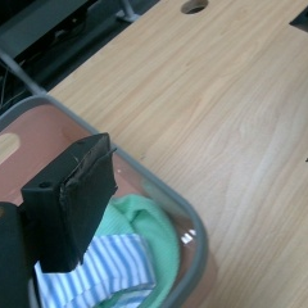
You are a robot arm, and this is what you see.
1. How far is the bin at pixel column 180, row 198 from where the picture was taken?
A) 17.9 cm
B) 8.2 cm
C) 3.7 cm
A
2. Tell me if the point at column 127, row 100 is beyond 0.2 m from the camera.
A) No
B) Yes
B
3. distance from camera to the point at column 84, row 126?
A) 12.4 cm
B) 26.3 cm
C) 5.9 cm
B
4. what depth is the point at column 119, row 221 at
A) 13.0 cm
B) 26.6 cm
B
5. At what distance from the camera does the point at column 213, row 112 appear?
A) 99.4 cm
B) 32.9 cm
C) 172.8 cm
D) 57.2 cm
B
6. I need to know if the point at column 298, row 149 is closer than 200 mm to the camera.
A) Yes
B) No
B
